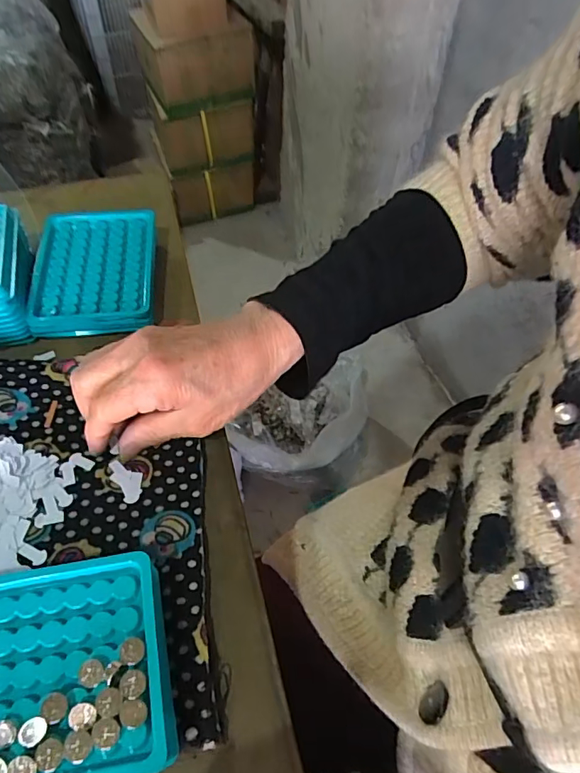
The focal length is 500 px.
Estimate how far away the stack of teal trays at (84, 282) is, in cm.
41.1
